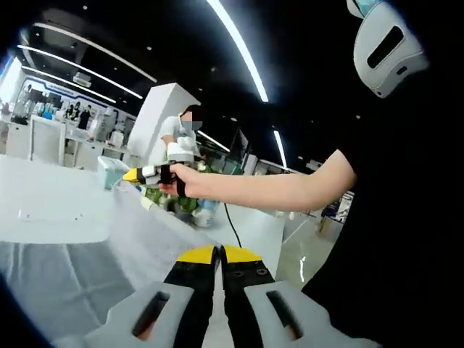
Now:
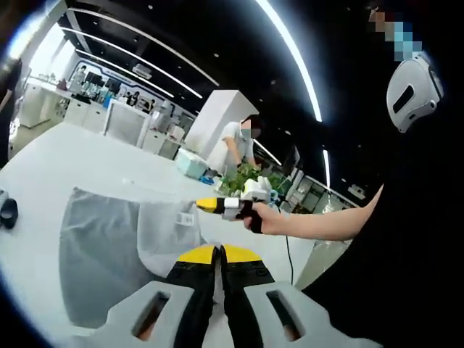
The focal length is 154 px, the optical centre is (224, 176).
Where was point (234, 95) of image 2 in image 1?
[172, 88]
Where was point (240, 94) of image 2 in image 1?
[178, 87]
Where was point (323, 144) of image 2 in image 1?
[273, 125]
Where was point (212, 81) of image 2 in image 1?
[150, 78]
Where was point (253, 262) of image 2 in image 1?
on the gripper
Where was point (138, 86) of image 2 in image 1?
[81, 97]
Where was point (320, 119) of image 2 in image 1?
[266, 100]
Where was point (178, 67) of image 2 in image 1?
[115, 69]
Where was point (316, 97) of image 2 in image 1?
[260, 77]
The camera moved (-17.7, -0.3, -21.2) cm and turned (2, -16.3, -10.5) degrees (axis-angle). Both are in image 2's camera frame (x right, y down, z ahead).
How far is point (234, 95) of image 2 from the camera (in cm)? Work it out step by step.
Same point in image 1: (172, 88)
Lens distortion: too large to triangulate
Depth: about 334.5 cm
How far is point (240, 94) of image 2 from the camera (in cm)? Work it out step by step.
Same point in image 1: (178, 87)
Lens distortion: too large to triangulate
Depth: about 338.9 cm
